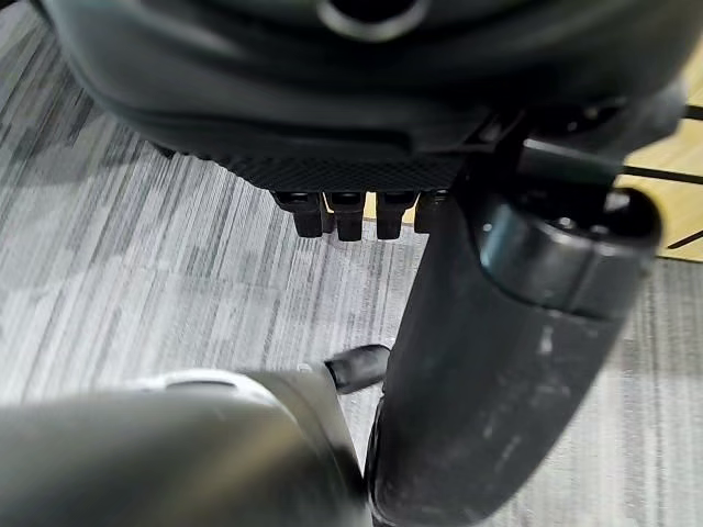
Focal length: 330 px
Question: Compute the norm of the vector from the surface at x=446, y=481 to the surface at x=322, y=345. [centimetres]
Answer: 54.0

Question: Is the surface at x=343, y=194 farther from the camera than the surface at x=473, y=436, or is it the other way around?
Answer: surface at x=343, y=194

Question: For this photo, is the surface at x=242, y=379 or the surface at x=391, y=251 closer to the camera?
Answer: surface at x=242, y=379

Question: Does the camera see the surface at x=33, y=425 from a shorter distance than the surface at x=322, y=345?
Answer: Yep

